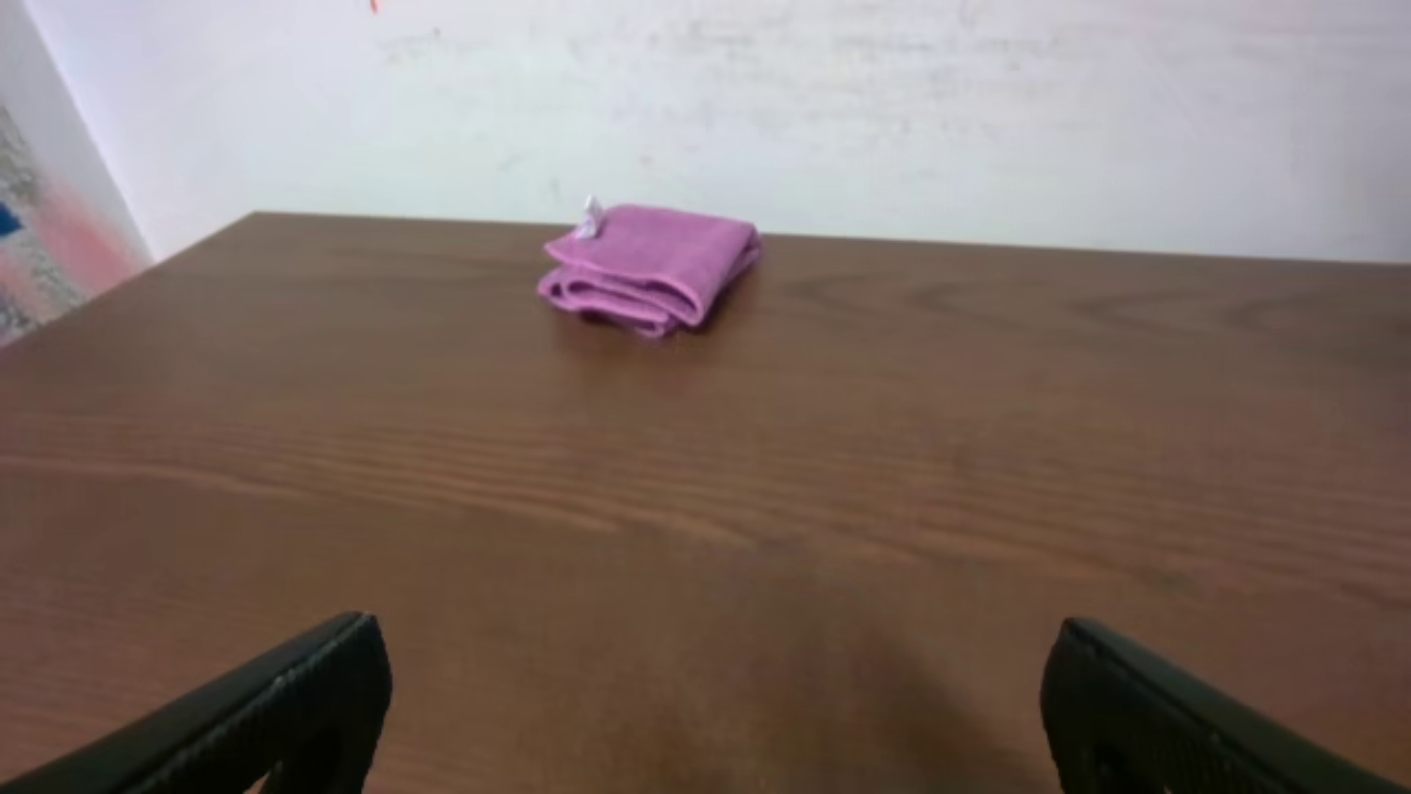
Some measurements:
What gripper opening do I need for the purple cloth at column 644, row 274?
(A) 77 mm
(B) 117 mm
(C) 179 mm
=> (B) 117 mm
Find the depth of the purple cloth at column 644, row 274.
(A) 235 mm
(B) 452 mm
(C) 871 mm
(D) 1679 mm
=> (B) 452 mm
